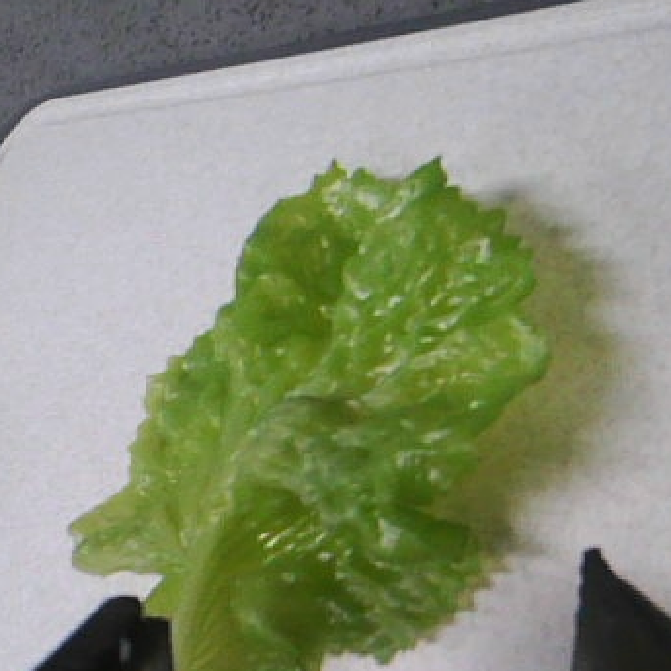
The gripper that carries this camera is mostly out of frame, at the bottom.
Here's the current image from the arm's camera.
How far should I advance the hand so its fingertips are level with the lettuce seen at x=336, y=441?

0.066 m.

